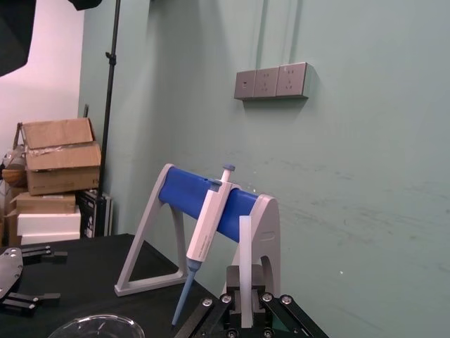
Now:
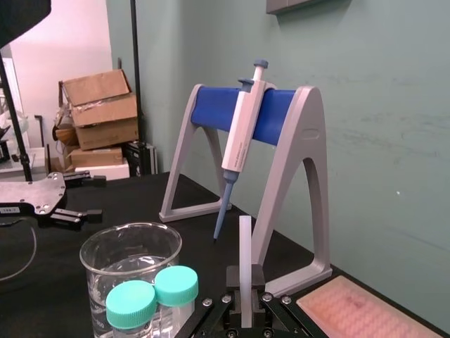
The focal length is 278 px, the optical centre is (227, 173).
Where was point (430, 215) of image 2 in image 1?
[368, 297]
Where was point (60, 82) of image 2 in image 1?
[20, 124]
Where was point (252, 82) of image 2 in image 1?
[220, 183]
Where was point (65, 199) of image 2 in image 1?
[20, 279]
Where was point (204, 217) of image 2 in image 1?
[162, 291]
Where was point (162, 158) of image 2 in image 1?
[118, 210]
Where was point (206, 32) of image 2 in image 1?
[177, 100]
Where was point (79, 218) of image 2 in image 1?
[34, 304]
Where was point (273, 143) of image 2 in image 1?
[235, 239]
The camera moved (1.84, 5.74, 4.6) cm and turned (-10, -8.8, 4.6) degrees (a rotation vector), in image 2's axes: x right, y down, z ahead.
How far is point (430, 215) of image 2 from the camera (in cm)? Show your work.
In image 1: (368, 297)
Lens distortion: small
Corrected for the turn = (368, 297) rotated by (10, 8.8, -4.6) degrees = (424, 238)
Shift in y = 238 - 215 = 23 px
Pixels from centre = 238 - 173 = 65 px
Depth = (focal length × move down - pixels from centre × move ahead) / shift = (278 × 5.74 - 65 × 4.6) / 23 = (1595.72 - 299) / 23 = 1296.72 / 23 = 56.4 cm
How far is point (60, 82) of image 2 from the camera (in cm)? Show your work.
In image 1: (20, 124)
Lens distortion: small
Corrected for the turn = (20, 124) rotated by (10, 8.8, -4.6) degrees = (69, 94)
Shift in y = 94 - 82 = 12 px
Pixels from centre = 94 - 173 = -79 px
Depth = (focal length × move down - pixels from centre × move ahead) / shift = (278 × 5.74 - (-79) × 4.6) / 12 = (1595.72 - (-363.4)) / 12 = 1959.12 / 12 = 163.3 cm
